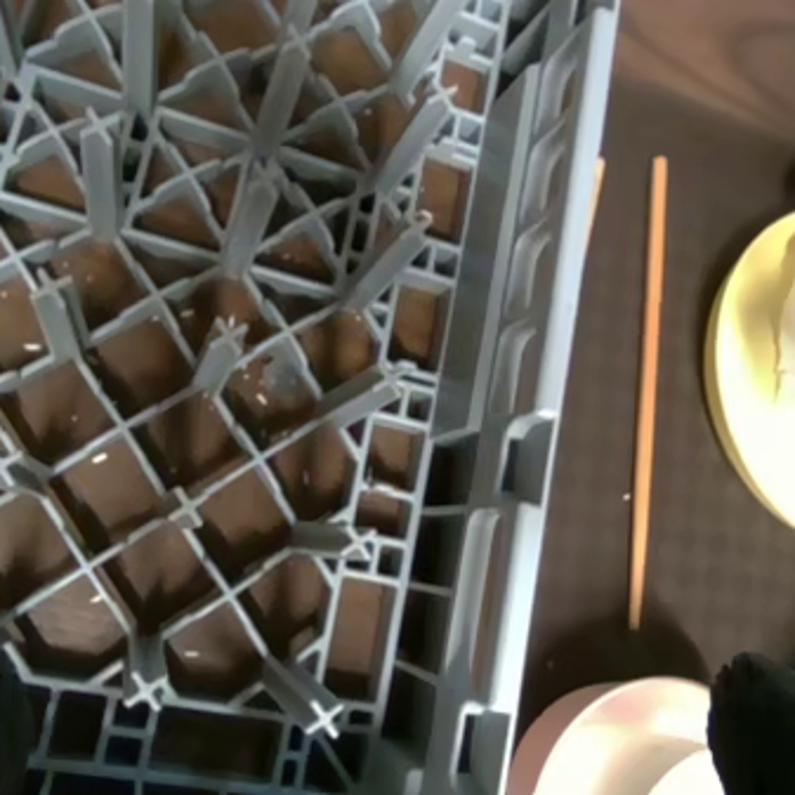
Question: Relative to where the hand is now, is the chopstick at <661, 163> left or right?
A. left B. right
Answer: B.

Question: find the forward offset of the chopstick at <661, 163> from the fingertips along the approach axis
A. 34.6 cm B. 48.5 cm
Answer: A.

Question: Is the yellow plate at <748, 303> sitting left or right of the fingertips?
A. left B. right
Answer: B.

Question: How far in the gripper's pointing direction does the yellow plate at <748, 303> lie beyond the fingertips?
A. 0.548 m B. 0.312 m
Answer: B.

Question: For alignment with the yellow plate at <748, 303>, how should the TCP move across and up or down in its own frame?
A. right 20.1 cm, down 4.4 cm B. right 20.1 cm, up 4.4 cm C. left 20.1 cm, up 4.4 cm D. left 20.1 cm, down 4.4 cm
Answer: A.

